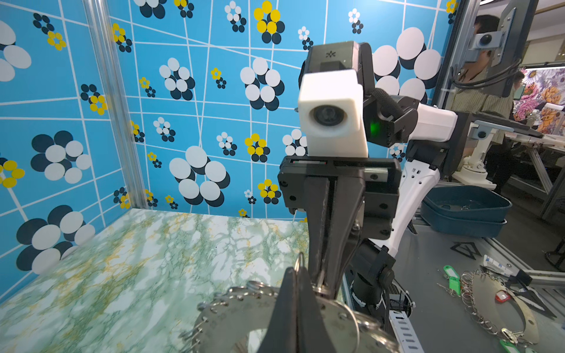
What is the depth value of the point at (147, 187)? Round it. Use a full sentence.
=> The point at (147, 187) lies at roughly 74 centimeters from the camera.
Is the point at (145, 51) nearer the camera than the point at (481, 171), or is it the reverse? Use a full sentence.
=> The point at (145, 51) and the point at (481, 171) differ in depth, and the closer of them is the point at (145, 51).
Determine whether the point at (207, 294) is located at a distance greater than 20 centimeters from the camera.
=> yes
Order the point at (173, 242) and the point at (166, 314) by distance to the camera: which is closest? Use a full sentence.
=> Comparing the point at (173, 242) and the point at (166, 314), the smaller distance from the camera belongs to the point at (166, 314).
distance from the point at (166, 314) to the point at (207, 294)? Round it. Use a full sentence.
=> Measured in 3D, the distance from the point at (166, 314) to the point at (207, 294) is 8 centimeters.
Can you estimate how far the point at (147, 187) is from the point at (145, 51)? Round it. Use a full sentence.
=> The point at (147, 187) lies at a distance from the point at (145, 51) of about 44 centimeters.
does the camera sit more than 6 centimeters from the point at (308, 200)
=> yes
